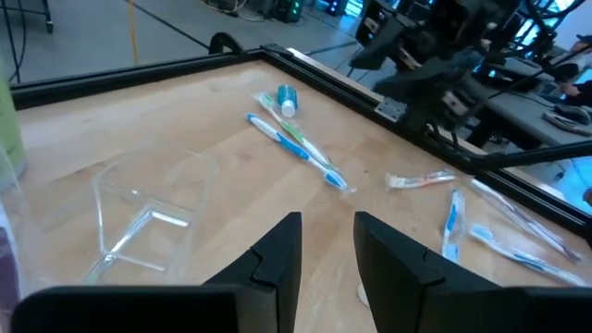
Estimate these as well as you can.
Query: Suppose you drive the end effector forward by 0.2 m. Would you still come up short of the white cap @ (x=289, y=109)? Reply YES or NO.
Result: YES
Query: How far is the fingertip position from the toothbrush @ (x=334, y=178) in metres?
Result: About 0.289 m.
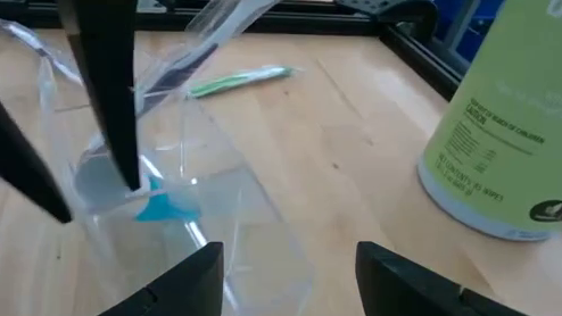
Query: Suppose you drive the end effector forward by 0.054 m. Would you still come up short of the tall green wipes container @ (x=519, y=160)? Reply YES or NO.
Result: YES
